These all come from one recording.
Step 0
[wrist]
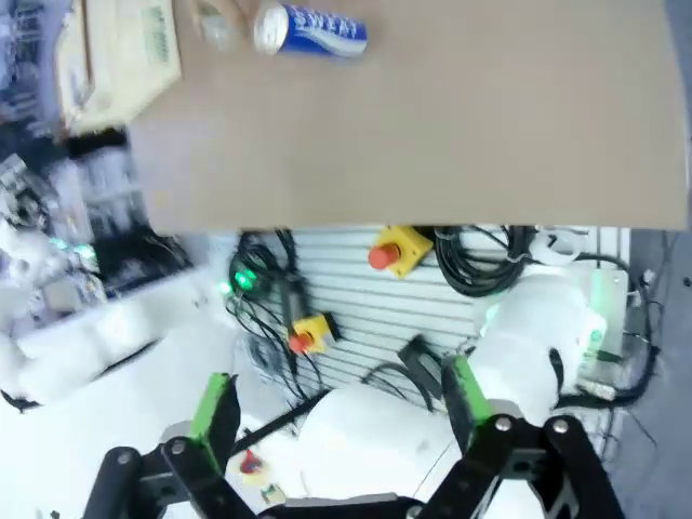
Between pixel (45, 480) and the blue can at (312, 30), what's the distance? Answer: 71.5 inches.
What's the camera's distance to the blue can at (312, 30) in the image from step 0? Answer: 13.8 inches.
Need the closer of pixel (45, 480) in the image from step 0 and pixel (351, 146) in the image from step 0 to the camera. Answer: Pixel (351, 146) in the image from step 0.
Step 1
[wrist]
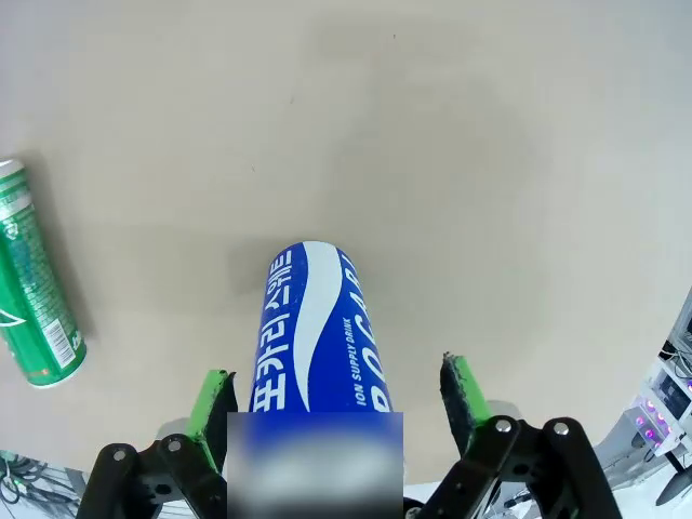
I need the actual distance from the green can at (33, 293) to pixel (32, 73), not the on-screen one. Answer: 5.0 inches.
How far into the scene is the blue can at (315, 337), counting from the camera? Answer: 5.5 inches.
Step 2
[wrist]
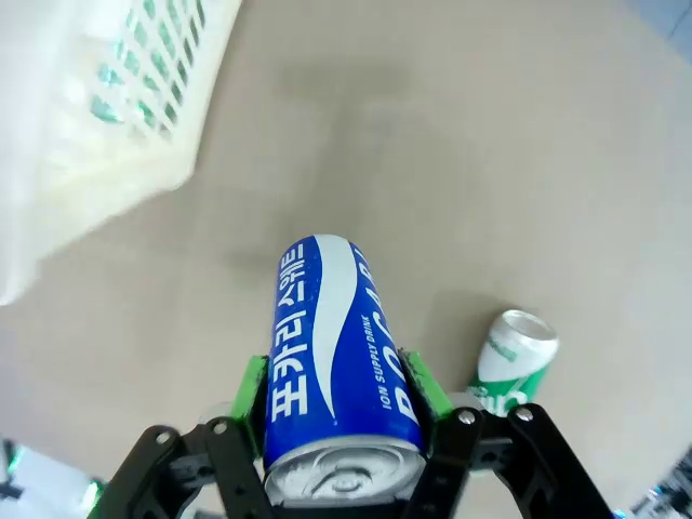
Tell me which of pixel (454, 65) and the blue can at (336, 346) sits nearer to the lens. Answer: The blue can at (336, 346).
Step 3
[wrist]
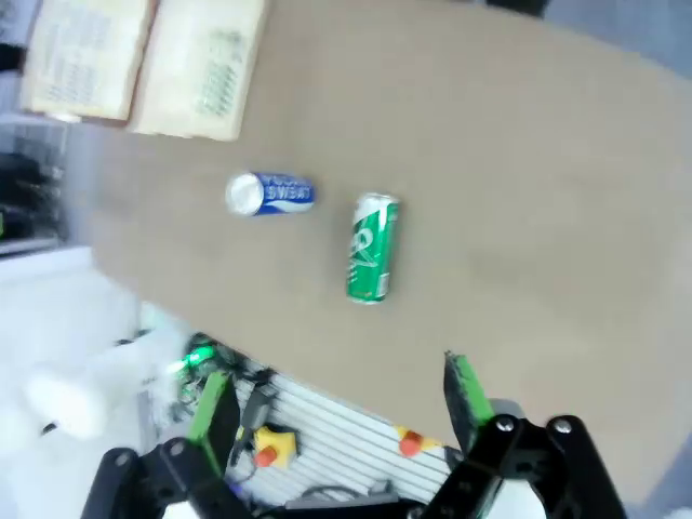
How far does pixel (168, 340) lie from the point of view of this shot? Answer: 32.7 inches.
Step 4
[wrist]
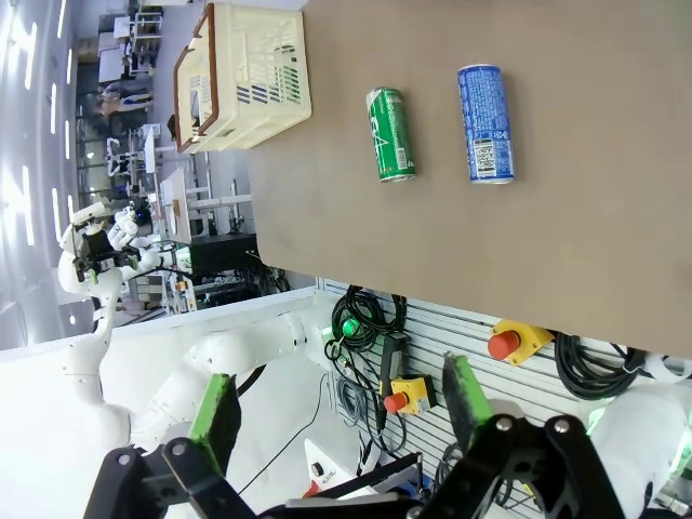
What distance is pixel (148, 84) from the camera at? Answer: 232.4 inches.
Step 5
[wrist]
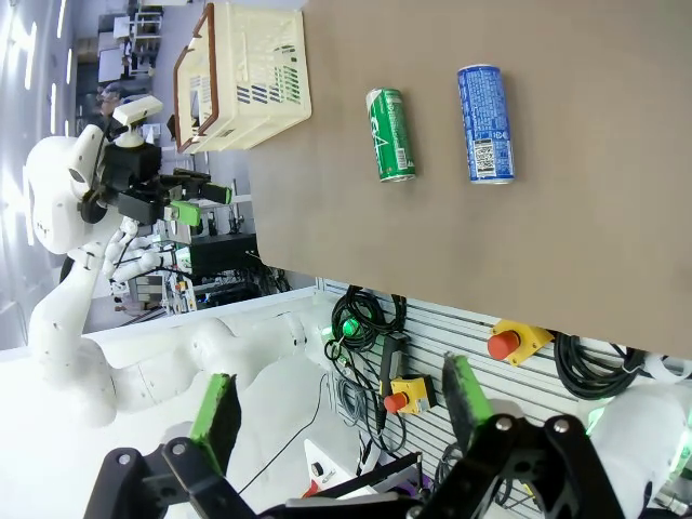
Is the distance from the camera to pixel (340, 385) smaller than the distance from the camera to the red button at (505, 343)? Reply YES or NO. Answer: NO.
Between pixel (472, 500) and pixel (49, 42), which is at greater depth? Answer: Pixel (49, 42).
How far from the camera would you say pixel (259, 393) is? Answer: 73.6 inches.
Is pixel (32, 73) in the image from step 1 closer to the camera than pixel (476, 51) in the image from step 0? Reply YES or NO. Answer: YES.
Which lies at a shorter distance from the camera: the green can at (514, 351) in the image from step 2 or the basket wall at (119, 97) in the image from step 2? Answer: The basket wall.
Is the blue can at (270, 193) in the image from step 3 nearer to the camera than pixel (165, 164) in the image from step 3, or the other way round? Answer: The blue can at (270, 193) in the image from step 3.
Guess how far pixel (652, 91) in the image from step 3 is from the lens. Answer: 13.4 inches.
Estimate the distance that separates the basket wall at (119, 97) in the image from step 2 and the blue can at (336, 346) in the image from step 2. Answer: 4.7 inches.
